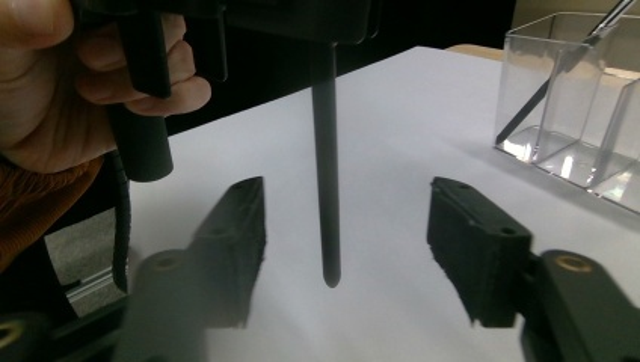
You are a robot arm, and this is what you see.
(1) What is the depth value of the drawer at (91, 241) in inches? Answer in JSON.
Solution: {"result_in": null}
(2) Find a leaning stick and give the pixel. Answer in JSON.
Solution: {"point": [535, 101]}
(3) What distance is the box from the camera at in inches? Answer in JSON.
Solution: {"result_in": 8.3}
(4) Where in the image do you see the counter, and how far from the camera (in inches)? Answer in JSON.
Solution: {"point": [393, 122], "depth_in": 14.6}
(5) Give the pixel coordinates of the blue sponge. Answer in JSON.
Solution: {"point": null}
